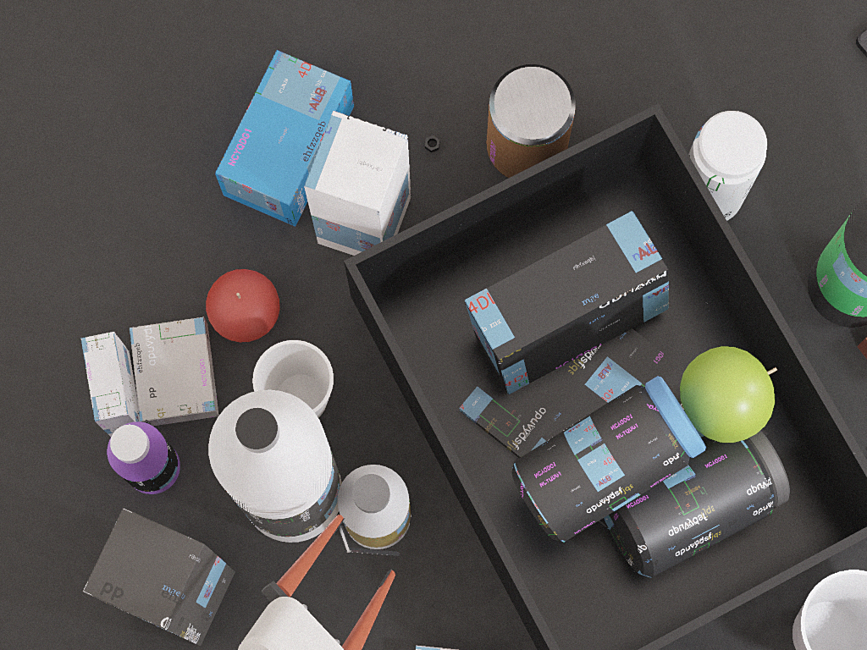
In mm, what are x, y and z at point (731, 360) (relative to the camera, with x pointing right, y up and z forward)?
(239, -29, 1444)

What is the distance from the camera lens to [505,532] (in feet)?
5.118

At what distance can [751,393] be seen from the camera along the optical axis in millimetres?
1434

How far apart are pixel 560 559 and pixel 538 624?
0.445ft

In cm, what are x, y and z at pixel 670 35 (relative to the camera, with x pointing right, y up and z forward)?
(22.0, 27.0, 167.1)

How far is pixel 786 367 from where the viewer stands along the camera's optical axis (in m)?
1.517

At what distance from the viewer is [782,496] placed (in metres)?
1.497

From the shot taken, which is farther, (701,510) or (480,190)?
(480,190)

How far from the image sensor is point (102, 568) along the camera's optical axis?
53.18 inches

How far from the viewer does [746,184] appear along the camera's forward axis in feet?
4.985

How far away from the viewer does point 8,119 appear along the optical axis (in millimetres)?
1655

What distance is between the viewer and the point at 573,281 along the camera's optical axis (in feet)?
4.929

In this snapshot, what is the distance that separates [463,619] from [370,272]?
0.309 meters

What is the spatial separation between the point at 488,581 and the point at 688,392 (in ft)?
0.827

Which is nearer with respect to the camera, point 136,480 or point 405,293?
point 136,480

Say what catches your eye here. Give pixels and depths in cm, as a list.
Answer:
- jar (606, 459): 141.5 cm
- hex key (362, 550): 136.1 cm

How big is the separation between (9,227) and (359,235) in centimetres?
33.1

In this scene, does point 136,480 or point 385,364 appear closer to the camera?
point 136,480
